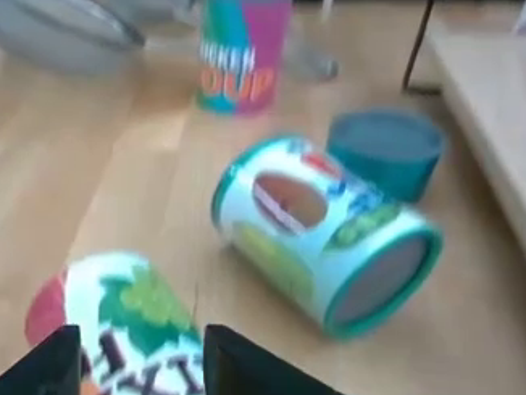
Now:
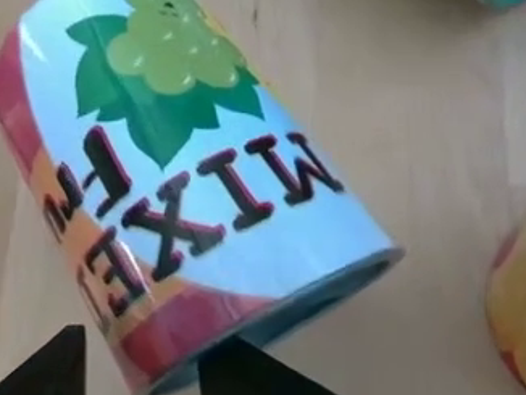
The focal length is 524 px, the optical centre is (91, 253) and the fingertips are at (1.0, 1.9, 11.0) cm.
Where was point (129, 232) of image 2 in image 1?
[121, 392]
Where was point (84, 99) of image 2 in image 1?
[103, 315]
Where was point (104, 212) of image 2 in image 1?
[105, 379]
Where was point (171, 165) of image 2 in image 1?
[151, 357]
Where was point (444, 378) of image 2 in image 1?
out of view
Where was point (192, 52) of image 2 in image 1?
[168, 308]
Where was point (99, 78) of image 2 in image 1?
[114, 306]
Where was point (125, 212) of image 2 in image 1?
[119, 380]
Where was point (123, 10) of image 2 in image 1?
[130, 278]
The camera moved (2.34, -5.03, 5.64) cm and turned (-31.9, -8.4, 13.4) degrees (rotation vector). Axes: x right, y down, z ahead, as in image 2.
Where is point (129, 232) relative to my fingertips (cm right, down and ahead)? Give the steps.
Same point in image 1: (121, 392)
Lens distortion: small
Corrected for the turn = (121, 392) rotated by (31.9, 8.4, -13.4) degrees = (199, 73)
Shift in y = 73 - 232 = -159 px
Pixels from centre = 73 - 253 = -180 px
Depth = (focal length * move down - pixels from centre * move ahead) / shift = (524 * (-5.03) - (-180) * 5.64) / (-159) = (-2635.72 - (-1015.2)) / (-159) = -1620.52 / (-159) = 10.2 cm
Right of the camera = (x - centre x) * depth / focal length = (129 - 91) * 10.2 / 524 = 0.7 cm
Down from the camera = (y - centre y) * depth / focal length = (232 - 253) * 10.2 / 524 = -0.4 cm
Offset = (right, down, depth) - fingertips = (0.7, -0.4, 10.2) - (1.0, 1.9, 11.0) = (-0.3, -2.3, -0.8) cm
If I closed now, would that point be between the fingertips? no
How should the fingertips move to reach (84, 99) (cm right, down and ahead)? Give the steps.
Same point in image 1: (103, 315)
Lens distortion: small
Corrected for the turn = (103, 315) rotated by (31.9, 8.4, -13.4) degrees = (165, -8)
Shift in y = -8 - 99 = -107 px
Pixels from centre = -8 - 253 = -261 px
Depth = (focal length * move down - pixels from centre * move ahead) / shift = (524 * (-5.03) - (-261) * 5.64) / (-107) = (-2635.72 - (-1472.04)) / (-107) = -1163.68 / (-107) = 10.9 cm
Right of the camera = (x - centre x) * depth / focal length = (84 - 91) * 10.9 / 524 = -0.1 cm
Down from the camera = (y - centre y) * depth / focal length = (99 - 253) * 10.9 / 524 = -3.2 cm
Offset = (right, down, depth) - fingertips = (-0.1, -3.2, 10.9) - (1.0, 1.9, 11.0) = (-1.1, -5.1, -0.1) cm
If I closed now, would that point be between the fingertips? no
